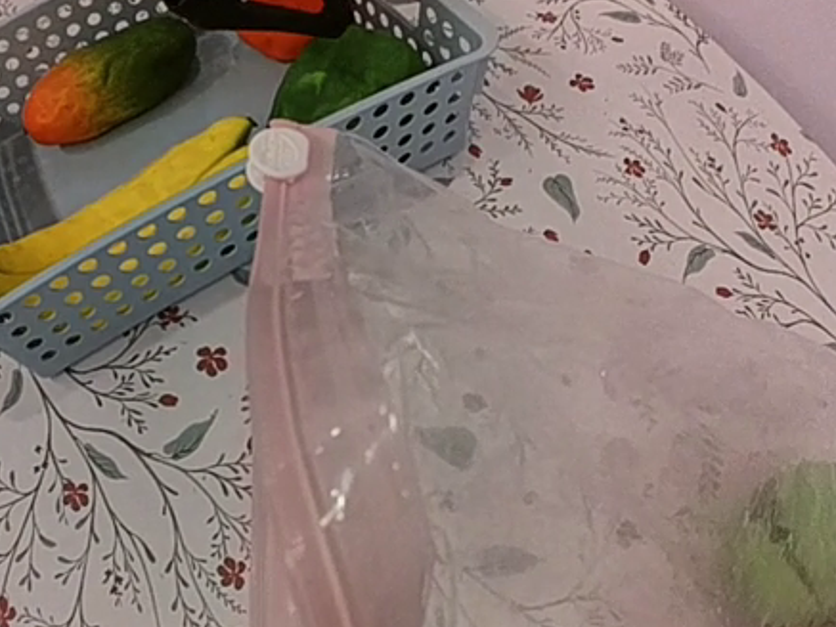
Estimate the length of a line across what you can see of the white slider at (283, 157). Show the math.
Real size ≈ 1.4 cm
Edges: (249, 157), (308, 157)
Size in pixels = 308 − 249 = 59 px
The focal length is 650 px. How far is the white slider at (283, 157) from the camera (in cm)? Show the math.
Depth = focal length × real size ÷ size in pixels = 650 × 1.4 ÷ 59 = 15.4 cm
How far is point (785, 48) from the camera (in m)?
0.357
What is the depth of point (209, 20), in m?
0.225
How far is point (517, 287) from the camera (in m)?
0.322
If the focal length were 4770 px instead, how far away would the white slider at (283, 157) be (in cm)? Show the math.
Depth = focal length × real size ÷ size in pixels = 4770 × 1.4 ÷ 59 = 113.2 cm
